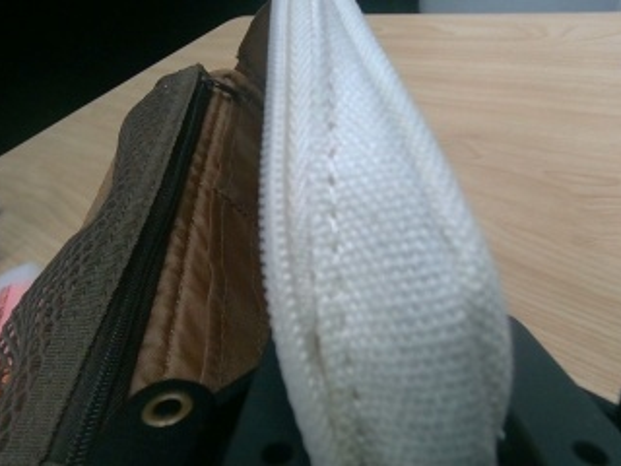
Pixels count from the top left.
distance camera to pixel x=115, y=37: 63.0 cm
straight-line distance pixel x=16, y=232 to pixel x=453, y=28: 42.4 cm
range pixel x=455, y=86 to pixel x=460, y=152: 8.8 cm
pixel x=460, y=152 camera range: 25.8 cm
